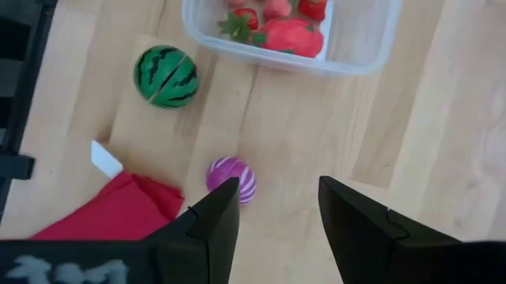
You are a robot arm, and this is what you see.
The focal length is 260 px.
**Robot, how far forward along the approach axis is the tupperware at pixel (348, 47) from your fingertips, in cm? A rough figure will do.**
Around 22 centimeters to go.

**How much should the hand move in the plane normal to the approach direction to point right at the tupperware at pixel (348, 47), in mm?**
You'd move 98 millimeters to the right and 55 millimeters up.

